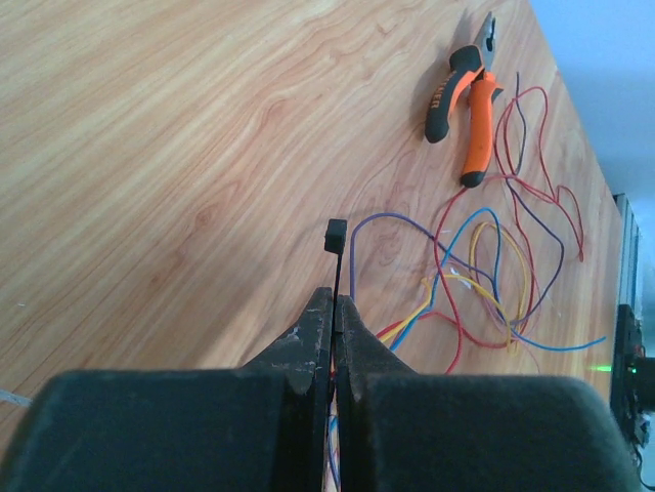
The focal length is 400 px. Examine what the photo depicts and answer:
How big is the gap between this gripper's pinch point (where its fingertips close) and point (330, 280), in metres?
0.040

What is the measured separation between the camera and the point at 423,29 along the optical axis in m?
0.281

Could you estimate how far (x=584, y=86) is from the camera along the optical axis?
0.549 meters

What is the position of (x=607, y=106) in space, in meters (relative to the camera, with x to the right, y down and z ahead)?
(0.385, -0.202, 0.556)

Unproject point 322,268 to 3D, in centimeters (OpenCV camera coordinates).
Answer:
(-0.5, 0.9, 18.7)

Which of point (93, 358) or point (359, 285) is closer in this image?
point (93, 358)

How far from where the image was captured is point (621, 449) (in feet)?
0.103

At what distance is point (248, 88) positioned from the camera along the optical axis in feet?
0.568

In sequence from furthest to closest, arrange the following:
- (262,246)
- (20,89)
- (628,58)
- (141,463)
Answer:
(628,58) > (262,246) > (20,89) > (141,463)

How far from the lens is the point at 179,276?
142 millimetres

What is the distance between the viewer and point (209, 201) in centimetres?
15.4

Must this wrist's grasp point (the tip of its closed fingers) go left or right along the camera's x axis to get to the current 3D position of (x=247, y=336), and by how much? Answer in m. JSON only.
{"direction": "left", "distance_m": 0.033}

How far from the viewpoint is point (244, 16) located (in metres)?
0.177

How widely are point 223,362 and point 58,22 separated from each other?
12.6 centimetres

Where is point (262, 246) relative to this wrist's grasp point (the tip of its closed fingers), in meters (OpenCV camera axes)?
(-0.029, -0.020, 0.018)

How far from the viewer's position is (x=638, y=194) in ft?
2.088

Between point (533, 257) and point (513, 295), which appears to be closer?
point (513, 295)

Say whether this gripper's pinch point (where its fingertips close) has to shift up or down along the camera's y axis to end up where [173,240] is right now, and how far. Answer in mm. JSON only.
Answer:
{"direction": "up", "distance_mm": 22}

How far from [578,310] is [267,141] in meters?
0.386

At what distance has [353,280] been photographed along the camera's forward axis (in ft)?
0.654

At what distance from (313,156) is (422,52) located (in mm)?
142

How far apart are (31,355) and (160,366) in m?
0.036

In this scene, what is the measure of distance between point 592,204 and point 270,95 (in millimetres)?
475

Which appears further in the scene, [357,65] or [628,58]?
[628,58]

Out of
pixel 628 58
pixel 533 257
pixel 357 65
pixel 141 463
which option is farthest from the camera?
pixel 628 58

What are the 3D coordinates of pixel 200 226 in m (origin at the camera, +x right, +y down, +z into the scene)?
(-0.050, -0.009, 0.150)
